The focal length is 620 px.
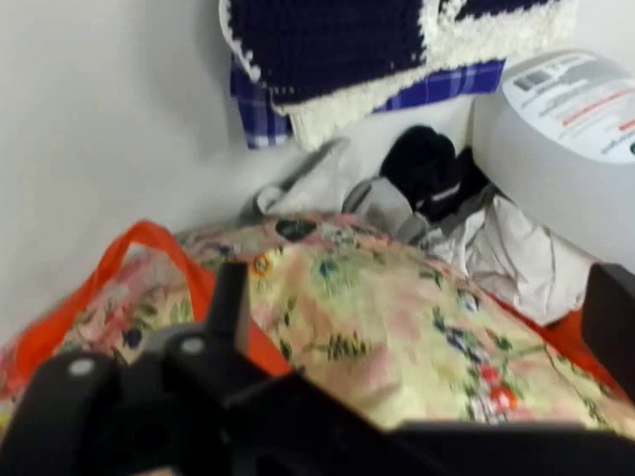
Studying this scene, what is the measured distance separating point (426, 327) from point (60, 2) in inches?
11.42

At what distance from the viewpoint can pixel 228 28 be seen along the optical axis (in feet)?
1.205

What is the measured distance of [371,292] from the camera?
0.361 metres

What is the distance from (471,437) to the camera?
95 mm

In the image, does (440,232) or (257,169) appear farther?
(440,232)

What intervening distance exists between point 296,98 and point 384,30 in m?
0.069

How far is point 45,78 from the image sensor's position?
1.275 ft

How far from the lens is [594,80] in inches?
21.69

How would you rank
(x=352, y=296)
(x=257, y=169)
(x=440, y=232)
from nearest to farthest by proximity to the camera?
(x=352, y=296) → (x=257, y=169) → (x=440, y=232)

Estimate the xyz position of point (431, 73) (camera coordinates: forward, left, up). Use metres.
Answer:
(0.501, -0.093, 0.134)

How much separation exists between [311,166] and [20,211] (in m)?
0.231

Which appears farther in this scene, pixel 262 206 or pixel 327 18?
pixel 262 206

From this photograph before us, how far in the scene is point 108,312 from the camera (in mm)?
444

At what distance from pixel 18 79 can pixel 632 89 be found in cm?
48.6

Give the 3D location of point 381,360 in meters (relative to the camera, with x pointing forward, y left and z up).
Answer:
(0.323, -0.033, -0.063)

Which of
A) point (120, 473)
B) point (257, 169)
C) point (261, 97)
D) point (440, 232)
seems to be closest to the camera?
point (120, 473)

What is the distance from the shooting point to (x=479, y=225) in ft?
1.958

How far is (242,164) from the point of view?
1.628 feet

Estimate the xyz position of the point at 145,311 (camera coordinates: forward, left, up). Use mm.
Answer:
(420, 117, -50)

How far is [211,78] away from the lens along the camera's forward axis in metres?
0.442

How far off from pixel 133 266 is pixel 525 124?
13.64 inches

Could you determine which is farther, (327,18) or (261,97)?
(261,97)

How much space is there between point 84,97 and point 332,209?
0.231m
